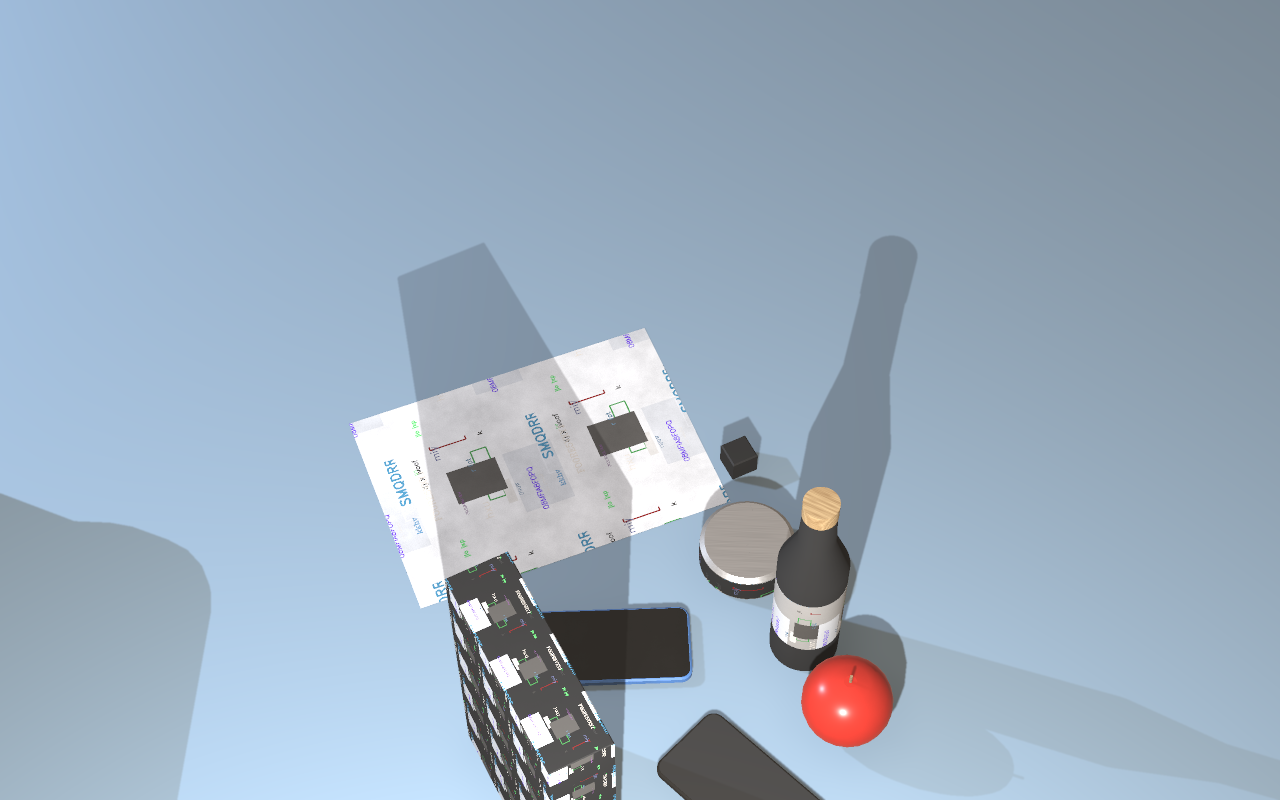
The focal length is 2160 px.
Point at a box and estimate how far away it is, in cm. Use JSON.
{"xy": [524, 692], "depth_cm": 155.7}
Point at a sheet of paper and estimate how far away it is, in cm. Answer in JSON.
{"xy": [537, 463], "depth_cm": 198.9}
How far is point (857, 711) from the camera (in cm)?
177.8
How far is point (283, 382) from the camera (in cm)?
204.0
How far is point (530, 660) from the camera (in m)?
1.572
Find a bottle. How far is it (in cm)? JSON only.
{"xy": [810, 586], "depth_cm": 175.1}
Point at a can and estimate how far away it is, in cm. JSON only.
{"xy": [743, 548], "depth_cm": 189.8}
